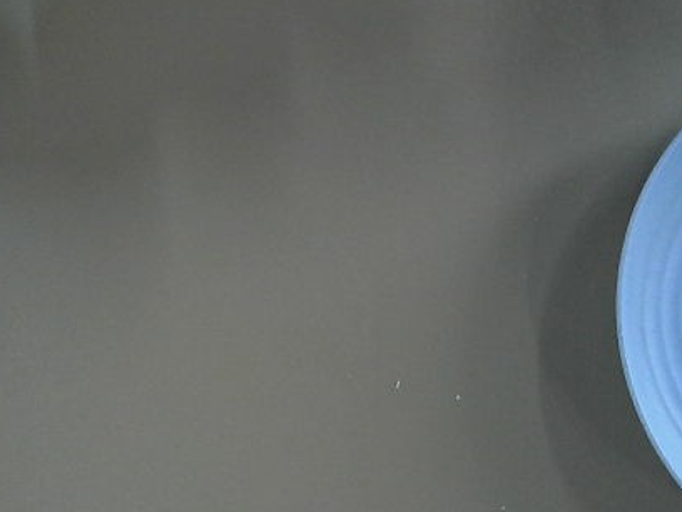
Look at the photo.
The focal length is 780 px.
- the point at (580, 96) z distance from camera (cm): 35.7
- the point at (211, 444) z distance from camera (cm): 33.2
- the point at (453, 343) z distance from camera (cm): 34.2
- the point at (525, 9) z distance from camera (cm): 36.0
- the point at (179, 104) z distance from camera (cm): 34.8
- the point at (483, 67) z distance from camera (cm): 35.6
